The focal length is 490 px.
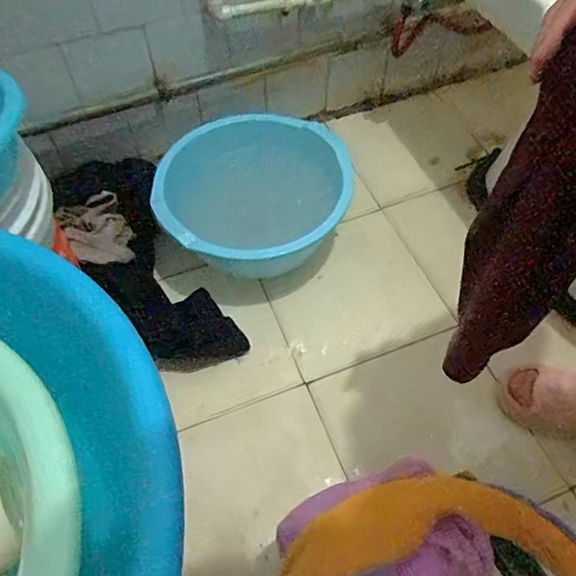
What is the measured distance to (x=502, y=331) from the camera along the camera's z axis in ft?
1.691

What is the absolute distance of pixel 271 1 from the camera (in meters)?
0.895

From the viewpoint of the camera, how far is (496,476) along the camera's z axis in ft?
2.485

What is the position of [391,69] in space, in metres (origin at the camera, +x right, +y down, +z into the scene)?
(0.233, -0.493, 1.116)

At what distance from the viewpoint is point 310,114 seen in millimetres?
1160

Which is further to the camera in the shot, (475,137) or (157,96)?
(475,137)

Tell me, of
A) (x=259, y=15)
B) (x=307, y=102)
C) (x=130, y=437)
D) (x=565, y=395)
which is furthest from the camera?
(x=307, y=102)

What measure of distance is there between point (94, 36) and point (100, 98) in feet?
0.598

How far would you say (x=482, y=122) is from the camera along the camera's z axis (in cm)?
116.7

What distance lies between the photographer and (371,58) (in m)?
1.074

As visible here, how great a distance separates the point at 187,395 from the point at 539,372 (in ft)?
1.866

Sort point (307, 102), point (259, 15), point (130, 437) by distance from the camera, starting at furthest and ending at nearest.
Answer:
point (307, 102), point (259, 15), point (130, 437)

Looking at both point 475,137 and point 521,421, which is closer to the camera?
point 521,421

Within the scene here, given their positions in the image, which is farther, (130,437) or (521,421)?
(521,421)

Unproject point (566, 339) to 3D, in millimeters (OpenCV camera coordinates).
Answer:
(436, 81, 775)

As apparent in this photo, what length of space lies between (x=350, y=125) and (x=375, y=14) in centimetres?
27.2

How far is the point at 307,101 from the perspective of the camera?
1.117m

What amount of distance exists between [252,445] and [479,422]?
363 millimetres

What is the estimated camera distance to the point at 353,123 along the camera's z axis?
1.211m

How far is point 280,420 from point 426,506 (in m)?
0.331

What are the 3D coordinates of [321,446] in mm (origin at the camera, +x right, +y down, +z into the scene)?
(54, 253, 790)

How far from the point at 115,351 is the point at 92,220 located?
57.4 centimetres

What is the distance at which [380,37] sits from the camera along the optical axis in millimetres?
1033
